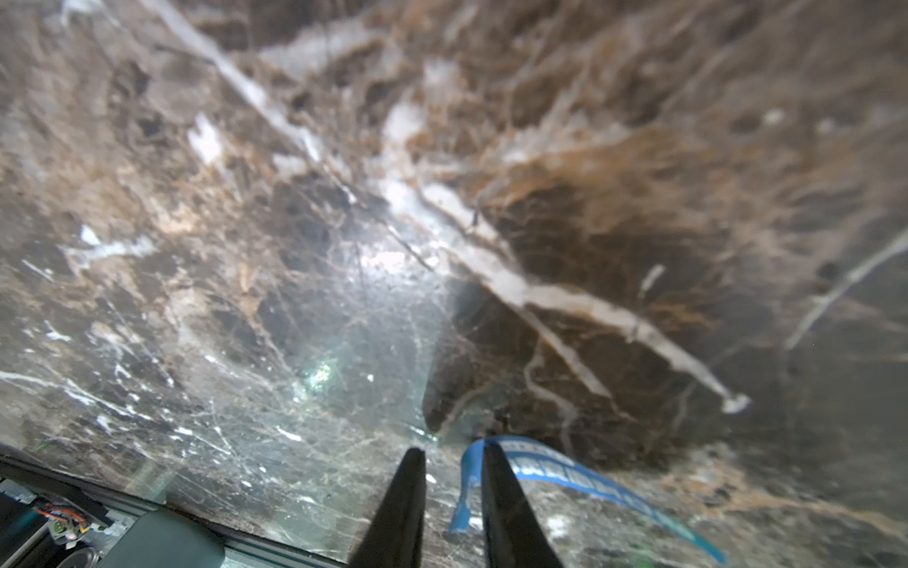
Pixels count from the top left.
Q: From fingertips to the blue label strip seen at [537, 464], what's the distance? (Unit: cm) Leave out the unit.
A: 2.5
